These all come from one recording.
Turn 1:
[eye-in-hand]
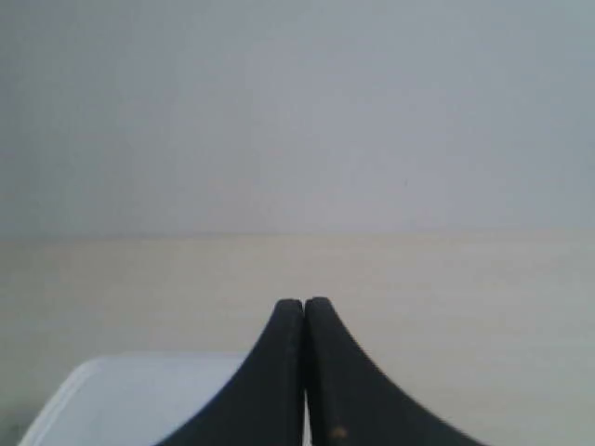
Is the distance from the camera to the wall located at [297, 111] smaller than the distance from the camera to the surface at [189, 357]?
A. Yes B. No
B. No
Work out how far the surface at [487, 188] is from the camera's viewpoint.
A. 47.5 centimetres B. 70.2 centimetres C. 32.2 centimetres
B. 70.2 centimetres
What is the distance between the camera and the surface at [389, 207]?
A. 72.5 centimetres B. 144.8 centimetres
A. 72.5 centimetres
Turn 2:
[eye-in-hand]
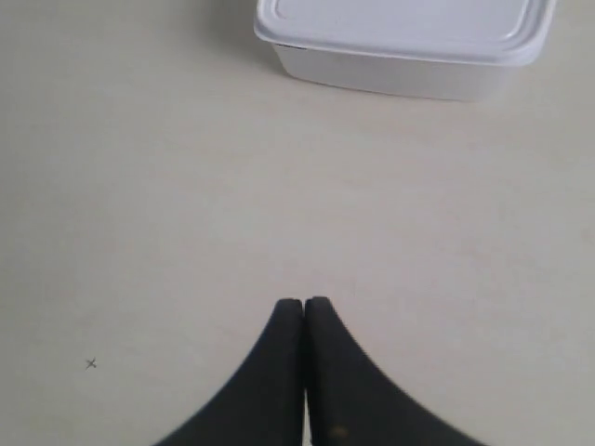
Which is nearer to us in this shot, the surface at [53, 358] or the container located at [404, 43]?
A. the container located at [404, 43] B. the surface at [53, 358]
A. the container located at [404, 43]
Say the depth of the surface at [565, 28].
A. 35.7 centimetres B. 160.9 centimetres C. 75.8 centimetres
A. 35.7 centimetres
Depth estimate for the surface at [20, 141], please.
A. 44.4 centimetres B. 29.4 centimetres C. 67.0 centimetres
A. 44.4 centimetres
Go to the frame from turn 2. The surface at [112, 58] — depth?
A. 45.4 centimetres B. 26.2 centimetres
A. 45.4 centimetres
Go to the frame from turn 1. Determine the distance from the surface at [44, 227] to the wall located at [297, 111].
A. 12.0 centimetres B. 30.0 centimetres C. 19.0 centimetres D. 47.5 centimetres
D. 47.5 centimetres
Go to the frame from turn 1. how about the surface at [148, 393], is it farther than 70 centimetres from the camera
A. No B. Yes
A. No
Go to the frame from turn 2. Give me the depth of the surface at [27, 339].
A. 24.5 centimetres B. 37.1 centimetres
B. 37.1 centimetres
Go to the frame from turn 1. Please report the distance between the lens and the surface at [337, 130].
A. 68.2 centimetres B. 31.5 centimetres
A. 68.2 centimetres
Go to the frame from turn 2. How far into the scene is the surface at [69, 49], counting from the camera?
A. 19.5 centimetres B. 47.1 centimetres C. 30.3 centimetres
B. 47.1 centimetres
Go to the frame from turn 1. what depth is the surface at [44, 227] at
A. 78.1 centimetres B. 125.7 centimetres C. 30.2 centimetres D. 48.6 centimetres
A. 78.1 centimetres
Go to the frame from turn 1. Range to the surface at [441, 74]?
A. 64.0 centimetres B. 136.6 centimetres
A. 64.0 centimetres
